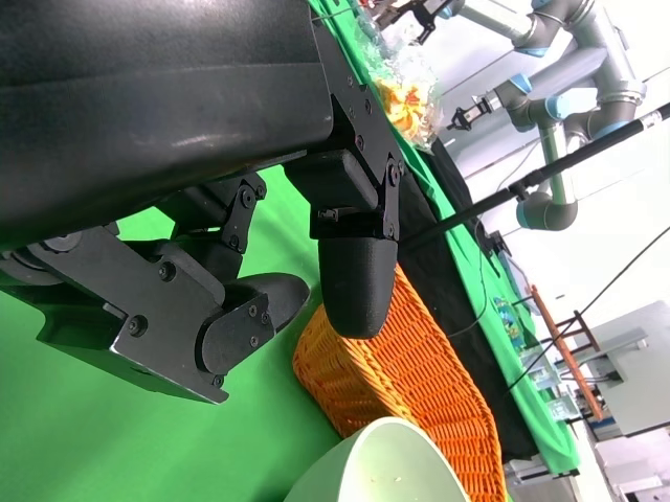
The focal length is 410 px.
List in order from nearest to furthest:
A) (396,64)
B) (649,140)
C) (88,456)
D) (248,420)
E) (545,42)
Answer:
(88,456), (248,420), (396,64), (545,42), (649,140)

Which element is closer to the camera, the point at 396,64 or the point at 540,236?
the point at 396,64

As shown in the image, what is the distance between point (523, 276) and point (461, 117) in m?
0.838

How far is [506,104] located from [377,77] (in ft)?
2.273

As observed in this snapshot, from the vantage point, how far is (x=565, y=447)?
0.976 metres

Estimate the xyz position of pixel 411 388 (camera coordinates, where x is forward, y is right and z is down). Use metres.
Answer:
(0.487, 0.083, 0.162)

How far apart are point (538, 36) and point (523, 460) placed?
1373 millimetres

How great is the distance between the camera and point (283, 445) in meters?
0.314

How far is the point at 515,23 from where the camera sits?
1.405 m

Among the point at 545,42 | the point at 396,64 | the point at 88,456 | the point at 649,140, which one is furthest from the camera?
the point at 649,140

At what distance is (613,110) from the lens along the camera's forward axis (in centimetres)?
147.7

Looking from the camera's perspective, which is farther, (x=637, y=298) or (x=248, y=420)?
(x=637, y=298)

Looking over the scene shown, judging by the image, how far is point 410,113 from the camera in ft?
3.003

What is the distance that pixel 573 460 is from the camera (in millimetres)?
966

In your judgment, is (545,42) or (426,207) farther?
(545,42)

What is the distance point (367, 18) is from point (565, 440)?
111.2cm

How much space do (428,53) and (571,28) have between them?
569 millimetres

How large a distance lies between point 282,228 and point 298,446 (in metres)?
0.230

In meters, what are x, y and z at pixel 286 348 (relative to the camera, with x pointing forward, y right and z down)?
(0.373, -0.051, 0.088)

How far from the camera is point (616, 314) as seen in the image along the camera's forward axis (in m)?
1.967

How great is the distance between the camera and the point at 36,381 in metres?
0.197

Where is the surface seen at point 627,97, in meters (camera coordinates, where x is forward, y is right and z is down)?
(1.455, 1.025, -0.556)

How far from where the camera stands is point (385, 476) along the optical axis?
338 mm
